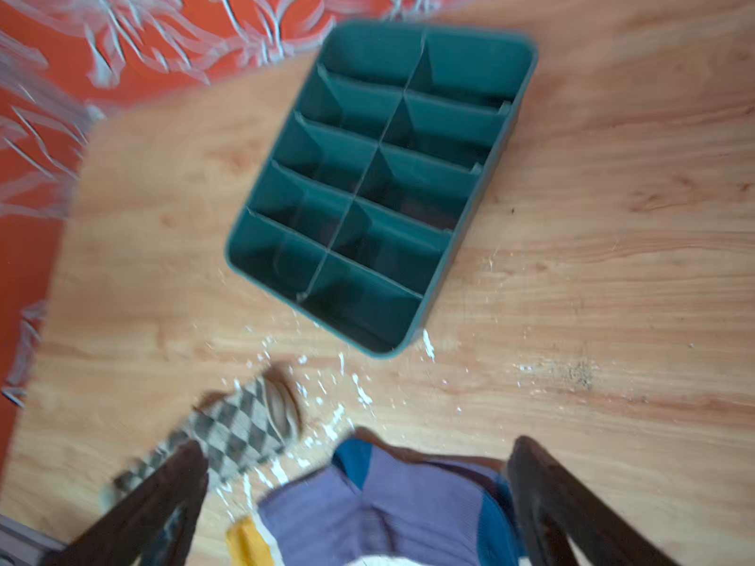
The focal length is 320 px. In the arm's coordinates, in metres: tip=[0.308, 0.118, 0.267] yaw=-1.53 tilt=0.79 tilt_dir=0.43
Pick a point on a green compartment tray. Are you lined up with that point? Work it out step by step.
Green compartment tray: at (349, 228)
Going straight down, the gripper lands at: (447, 388)
Offset right in the picture ≈ -0.090 m
Offset up in the picture ≈ 0.158 m
Picture right, in the arm's axes = (cos(yaw), sin(yaw)) = (cos(-1.53), sin(-1.53)) = (0.041, -0.999)
Picture up, in the arm's axes = (-sin(yaw), cos(yaw)) = (0.999, 0.041)
Move = offset right * picture right + offset up * picture up = -0.090 * (0.041, -0.999) + 0.158 * (0.999, 0.041) = (0.154, 0.096) m
Goal = tip + move = (0.308, 0.118) + (0.154, 0.096) = (0.462, 0.214) m
Length of the move = sqrt(0.154^2 + 0.096^2) = 0.181 m
Lined up (within 0.02 m)? 0.181 >= 0.02, so no
